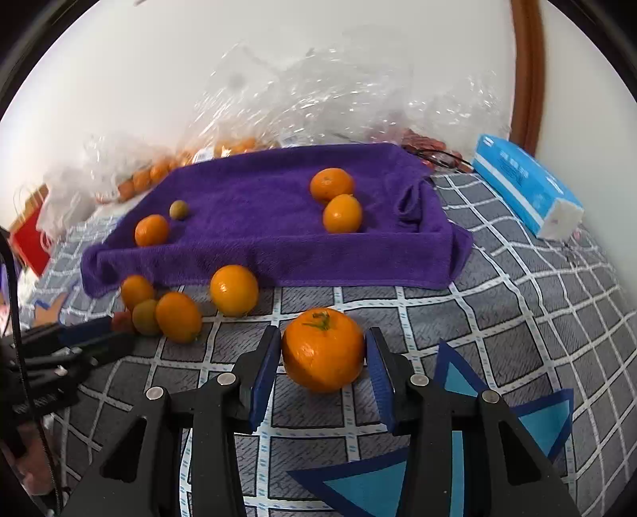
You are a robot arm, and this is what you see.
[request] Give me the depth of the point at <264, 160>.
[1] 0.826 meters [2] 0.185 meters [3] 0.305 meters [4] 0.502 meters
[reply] 3
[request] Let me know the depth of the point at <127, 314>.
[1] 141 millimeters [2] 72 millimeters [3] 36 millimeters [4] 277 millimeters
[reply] 1
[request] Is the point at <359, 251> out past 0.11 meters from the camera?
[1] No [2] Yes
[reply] 2
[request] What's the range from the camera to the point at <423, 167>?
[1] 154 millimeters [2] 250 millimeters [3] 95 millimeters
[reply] 2
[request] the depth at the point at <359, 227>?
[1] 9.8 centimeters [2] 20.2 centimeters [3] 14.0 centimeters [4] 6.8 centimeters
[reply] 2
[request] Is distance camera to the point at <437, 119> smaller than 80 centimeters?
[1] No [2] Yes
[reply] 2
